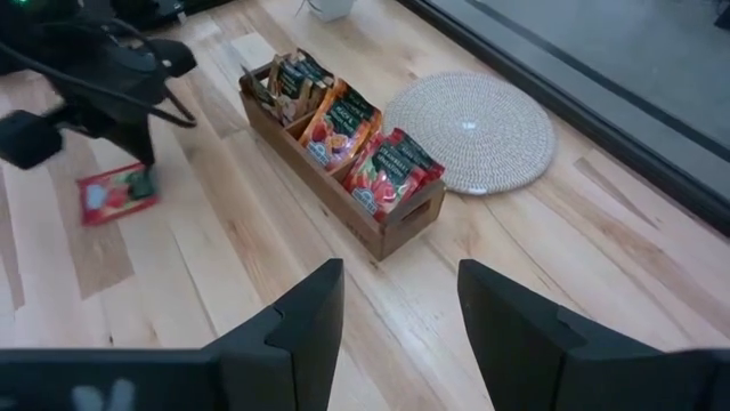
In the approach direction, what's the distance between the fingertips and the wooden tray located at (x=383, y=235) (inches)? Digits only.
7.4
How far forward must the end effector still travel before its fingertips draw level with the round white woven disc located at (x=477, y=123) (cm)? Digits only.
34.6
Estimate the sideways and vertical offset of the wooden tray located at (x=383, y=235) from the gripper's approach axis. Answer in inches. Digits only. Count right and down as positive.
(0.2, 3.0)
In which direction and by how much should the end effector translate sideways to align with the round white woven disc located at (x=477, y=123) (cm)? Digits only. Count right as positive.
12.0
